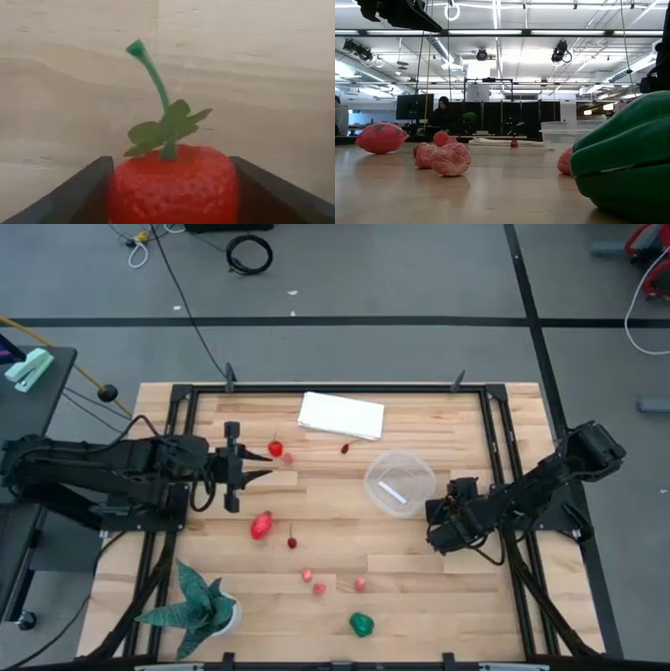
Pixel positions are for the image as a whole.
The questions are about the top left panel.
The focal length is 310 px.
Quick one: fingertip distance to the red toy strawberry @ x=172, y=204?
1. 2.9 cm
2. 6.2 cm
1
